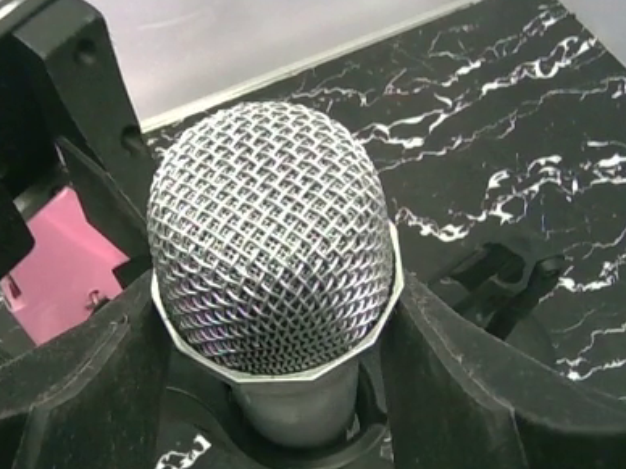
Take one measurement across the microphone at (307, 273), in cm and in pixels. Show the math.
Actual size ~ 4.5 cm
Endpoints: (151, 284), (399, 267)
Size in pixels = sqrt((399 - 151)**2 + (284 - 267)**2) = 249 px
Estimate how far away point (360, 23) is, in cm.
75.7
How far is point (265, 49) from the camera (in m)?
0.73
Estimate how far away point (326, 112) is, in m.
0.67
